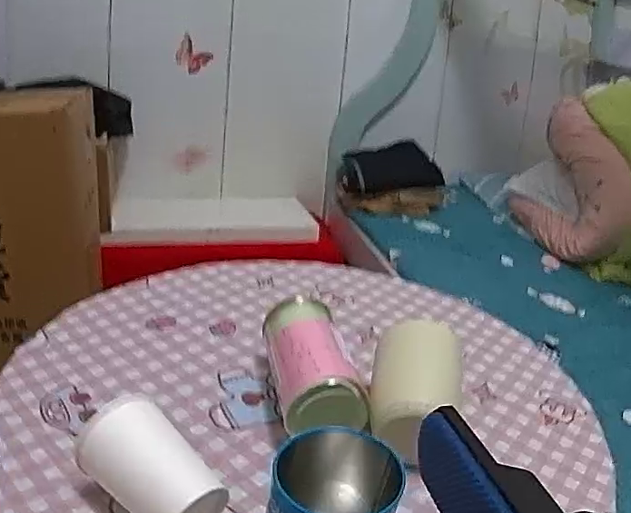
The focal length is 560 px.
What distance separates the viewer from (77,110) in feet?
3.670

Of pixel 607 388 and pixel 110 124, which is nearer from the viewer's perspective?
pixel 607 388

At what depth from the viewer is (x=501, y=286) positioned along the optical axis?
4.600 feet

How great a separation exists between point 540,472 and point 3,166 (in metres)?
1.083

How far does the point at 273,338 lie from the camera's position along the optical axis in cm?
47.1

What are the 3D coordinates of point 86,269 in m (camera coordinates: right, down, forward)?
(-0.518, 0.029, 1.194)

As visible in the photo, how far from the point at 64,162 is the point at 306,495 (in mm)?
992

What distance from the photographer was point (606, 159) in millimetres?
1521

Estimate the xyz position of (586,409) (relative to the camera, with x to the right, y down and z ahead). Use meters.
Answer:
(0.277, 0.147, 0.496)

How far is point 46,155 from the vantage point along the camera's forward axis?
3.369 feet

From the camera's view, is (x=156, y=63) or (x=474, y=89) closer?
(x=156, y=63)

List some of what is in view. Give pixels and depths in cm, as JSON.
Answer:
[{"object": "pink can", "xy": [311, 367], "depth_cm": 41.6}, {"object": "cream cup", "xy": [419, 385], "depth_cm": 40.6}, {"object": "white paper cup", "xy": [146, 471], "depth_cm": 31.0}]

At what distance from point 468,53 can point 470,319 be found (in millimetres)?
1588

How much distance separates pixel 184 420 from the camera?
1.425 feet

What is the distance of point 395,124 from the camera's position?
198.0 cm

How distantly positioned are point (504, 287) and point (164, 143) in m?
1.163

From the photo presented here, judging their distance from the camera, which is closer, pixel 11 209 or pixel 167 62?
pixel 11 209

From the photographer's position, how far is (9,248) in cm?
108.6
